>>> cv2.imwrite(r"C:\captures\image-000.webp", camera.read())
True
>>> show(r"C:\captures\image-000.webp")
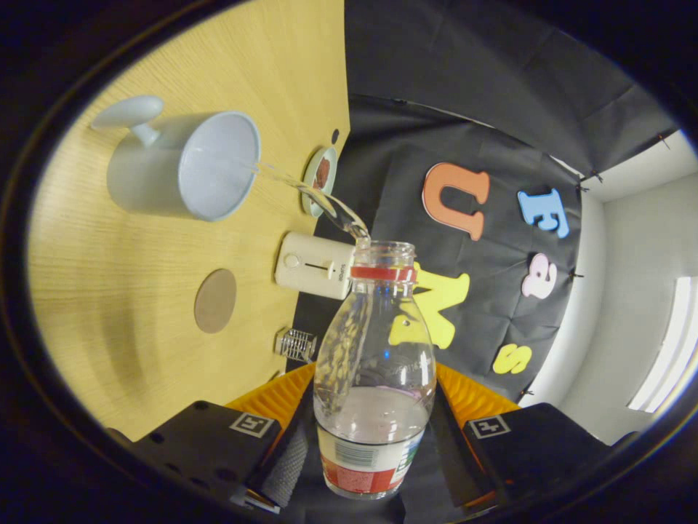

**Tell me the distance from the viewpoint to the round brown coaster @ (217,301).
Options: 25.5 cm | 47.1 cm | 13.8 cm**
25.5 cm

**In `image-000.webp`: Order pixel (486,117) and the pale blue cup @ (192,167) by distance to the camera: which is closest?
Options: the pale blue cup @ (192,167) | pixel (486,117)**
the pale blue cup @ (192,167)

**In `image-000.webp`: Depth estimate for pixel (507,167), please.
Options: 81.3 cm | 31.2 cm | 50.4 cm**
81.3 cm

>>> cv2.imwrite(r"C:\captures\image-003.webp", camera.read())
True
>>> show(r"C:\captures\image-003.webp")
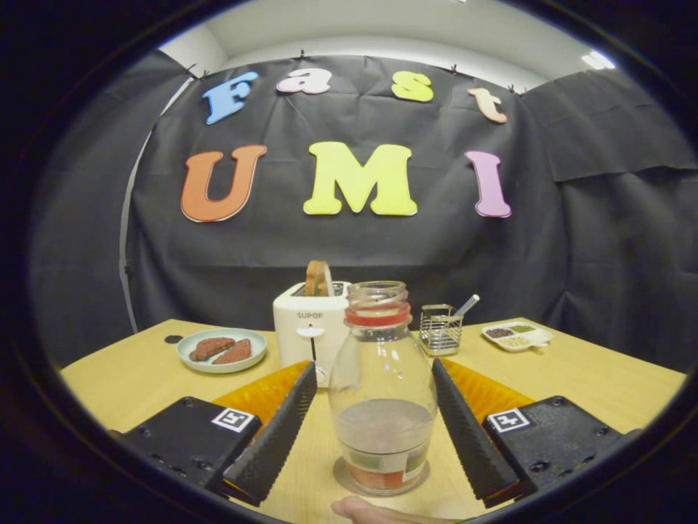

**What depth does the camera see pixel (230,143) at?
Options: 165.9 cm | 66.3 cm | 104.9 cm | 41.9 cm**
66.3 cm

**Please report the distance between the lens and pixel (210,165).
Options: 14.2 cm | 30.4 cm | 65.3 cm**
65.3 cm

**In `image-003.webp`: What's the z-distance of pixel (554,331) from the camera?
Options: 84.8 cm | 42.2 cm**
42.2 cm

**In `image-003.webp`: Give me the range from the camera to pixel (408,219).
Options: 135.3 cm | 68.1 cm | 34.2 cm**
68.1 cm

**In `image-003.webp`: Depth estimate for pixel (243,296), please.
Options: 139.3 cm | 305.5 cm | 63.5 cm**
63.5 cm

